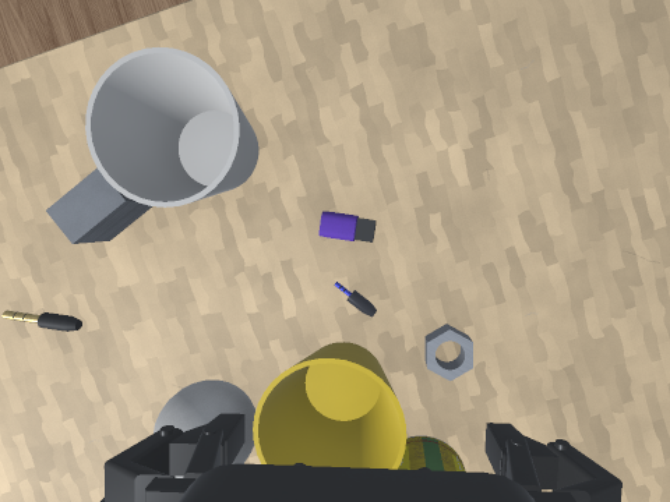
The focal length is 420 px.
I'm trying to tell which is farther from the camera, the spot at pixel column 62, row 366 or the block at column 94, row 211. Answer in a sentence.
Between the spot at pixel column 62, row 366 and the block at column 94, row 211, the one lying at greater depth is the spot at pixel column 62, row 366.

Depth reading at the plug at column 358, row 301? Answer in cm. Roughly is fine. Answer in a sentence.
The camera sees the plug at column 358, row 301 at a depth of 30 cm.

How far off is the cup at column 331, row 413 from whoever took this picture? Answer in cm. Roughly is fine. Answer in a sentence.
Looking through the camera, the cup at column 331, row 413 is about 32 cm away.

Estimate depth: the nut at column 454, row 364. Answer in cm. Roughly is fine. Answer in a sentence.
The estimated depth of the nut at column 454, row 364 from the camera is 30 cm.

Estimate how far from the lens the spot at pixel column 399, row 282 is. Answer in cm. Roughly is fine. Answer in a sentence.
Judging by eye, the spot at pixel column 399, row 282 is 31 cm from the camera.

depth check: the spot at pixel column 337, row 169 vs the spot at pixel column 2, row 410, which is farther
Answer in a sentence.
Ranking the spot at pixel column 337, row 169 and the spot at pixel column 2, row 410 by depth, the farther comes out as the spot at pixel column 2, row 410.

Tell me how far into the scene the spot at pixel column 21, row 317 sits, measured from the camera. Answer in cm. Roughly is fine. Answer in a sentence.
The camera sees the spot at pixel column 21, row 317 at a depth of 34 cm.

